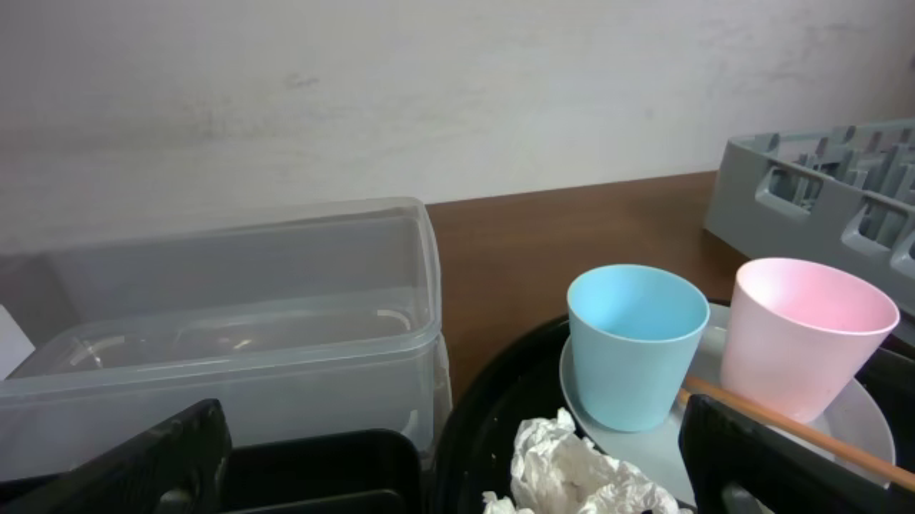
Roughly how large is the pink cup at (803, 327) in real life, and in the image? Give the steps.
True span: about 9.5 cm
Edge pixels: (768, 408), (831, 267)
Apparent span = sqrt((831 - 768)^2 + (408 - 267)^2) = 154 px
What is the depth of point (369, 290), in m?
0.430
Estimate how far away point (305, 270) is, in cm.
41.1
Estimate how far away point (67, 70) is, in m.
0.478
